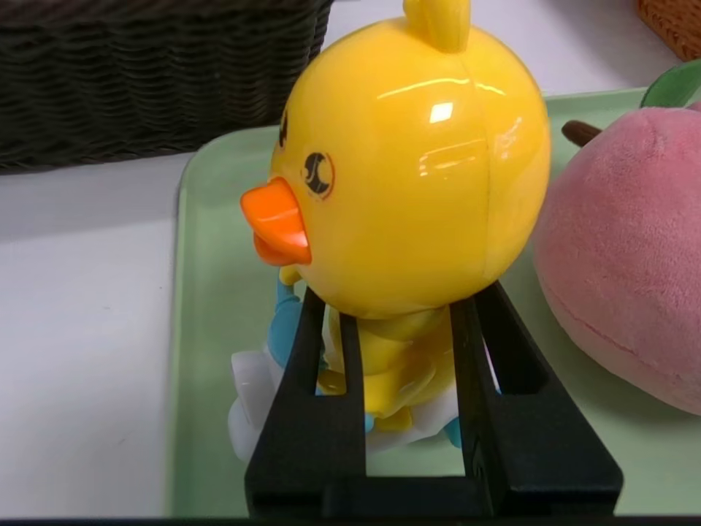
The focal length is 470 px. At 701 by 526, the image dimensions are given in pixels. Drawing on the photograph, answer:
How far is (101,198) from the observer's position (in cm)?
24.4

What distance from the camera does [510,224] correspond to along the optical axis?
0.104m

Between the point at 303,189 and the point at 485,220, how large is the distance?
4.1 centimetres

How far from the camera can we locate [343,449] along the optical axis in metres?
0.092

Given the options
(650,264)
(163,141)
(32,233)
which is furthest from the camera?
(163,141)

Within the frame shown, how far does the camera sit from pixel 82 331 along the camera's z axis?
0.198 metres

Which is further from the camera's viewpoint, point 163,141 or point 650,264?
point 163,141

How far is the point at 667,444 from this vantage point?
0.538 feet

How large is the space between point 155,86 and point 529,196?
7.27 inches

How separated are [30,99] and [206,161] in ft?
0.257

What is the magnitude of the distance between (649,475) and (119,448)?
186mm

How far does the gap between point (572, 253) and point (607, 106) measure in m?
0.180

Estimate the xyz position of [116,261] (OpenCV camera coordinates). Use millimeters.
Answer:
(-108, -1, 219)

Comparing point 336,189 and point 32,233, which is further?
point 32,233

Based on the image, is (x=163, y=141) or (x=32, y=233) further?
(x=163, y=141)

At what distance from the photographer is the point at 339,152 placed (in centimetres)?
9.7

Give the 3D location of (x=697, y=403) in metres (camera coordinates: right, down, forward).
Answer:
(0.105, 0.042, 0.138)

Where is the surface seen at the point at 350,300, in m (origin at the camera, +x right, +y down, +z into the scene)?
(0.000, 0.009, 0.116)

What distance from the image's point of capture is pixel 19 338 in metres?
0.196

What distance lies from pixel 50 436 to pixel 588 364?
0.205 meters

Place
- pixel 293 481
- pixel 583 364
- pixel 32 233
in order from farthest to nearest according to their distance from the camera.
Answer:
pixel 32 233 → pixel 583 364 → pixel 293 481

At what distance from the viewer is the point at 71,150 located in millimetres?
247

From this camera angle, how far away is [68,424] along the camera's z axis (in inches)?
6.86
